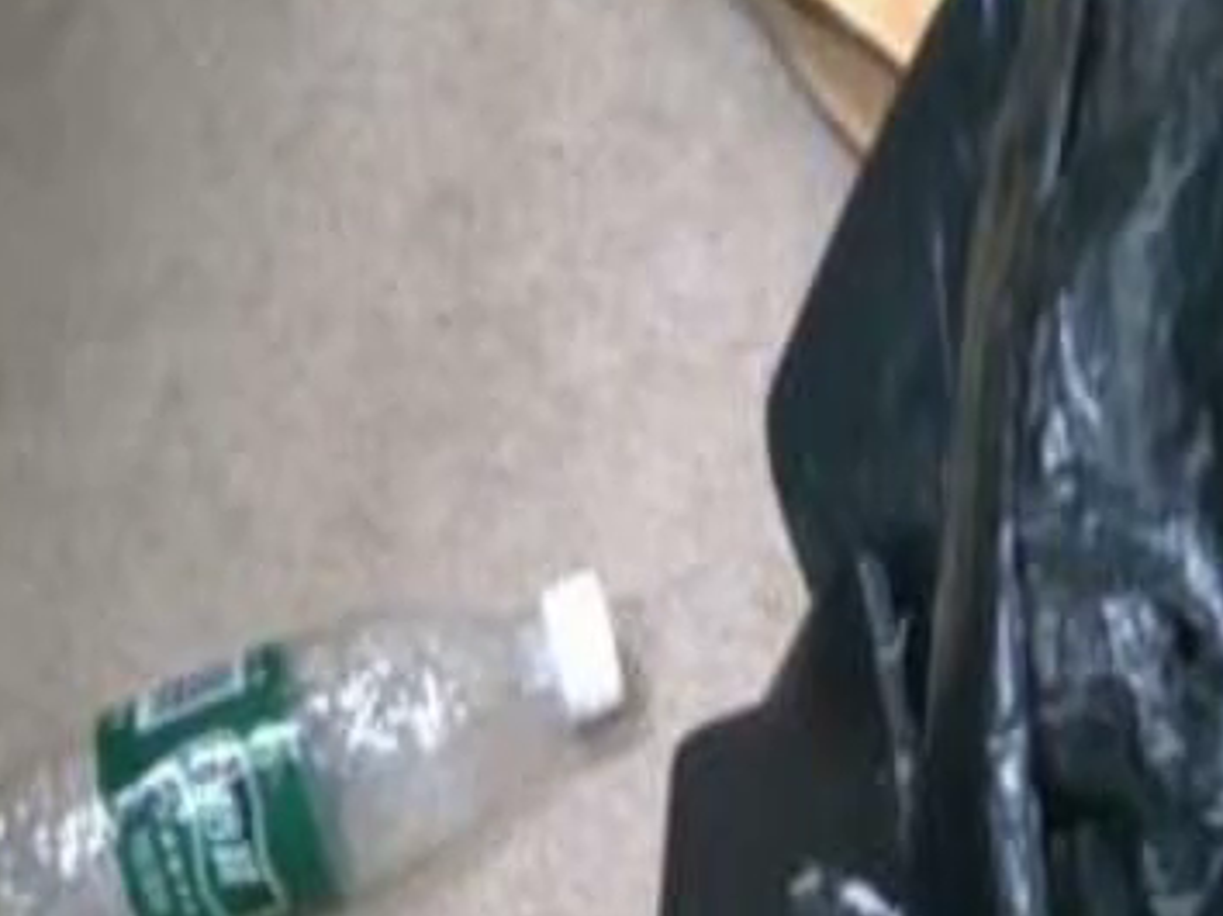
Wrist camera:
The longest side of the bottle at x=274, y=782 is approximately 0.178m.
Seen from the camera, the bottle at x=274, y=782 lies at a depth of 0.458m.
